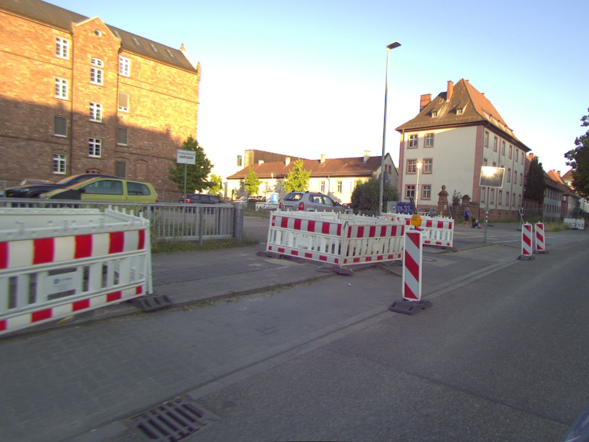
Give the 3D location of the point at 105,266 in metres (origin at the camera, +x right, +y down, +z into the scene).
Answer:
(-3.34, 0.76, 6.65)

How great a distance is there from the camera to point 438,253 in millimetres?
11495

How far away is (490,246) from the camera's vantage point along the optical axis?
1515 cm

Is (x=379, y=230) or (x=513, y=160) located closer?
(x=379, y=230)

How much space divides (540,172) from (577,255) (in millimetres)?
67004

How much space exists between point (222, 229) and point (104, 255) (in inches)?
256

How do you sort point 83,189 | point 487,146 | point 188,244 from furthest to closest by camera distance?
point 487,146, point 83,189, point 188,244

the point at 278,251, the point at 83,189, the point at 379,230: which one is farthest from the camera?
the point at 83,189

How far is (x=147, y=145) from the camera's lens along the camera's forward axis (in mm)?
45349

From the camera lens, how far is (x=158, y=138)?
46.3 meters

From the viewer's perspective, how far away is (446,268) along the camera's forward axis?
9024 millimetres

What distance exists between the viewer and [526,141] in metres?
57.8

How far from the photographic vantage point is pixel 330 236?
8.23m

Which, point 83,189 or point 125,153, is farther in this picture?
point 125,153

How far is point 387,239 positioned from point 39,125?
41.7 meters

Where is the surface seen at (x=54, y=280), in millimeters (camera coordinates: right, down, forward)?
(-3805, 911, 6023)

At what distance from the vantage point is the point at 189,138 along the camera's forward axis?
41767mm

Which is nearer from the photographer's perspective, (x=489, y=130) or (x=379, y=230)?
(x=379, y=230)

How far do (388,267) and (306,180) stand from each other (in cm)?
4834

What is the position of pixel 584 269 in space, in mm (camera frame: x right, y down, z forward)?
(8224, 1308, 9979)

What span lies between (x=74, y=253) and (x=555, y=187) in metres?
93.7

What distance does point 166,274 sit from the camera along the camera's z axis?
6.66m

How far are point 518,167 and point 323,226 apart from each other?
187 feet
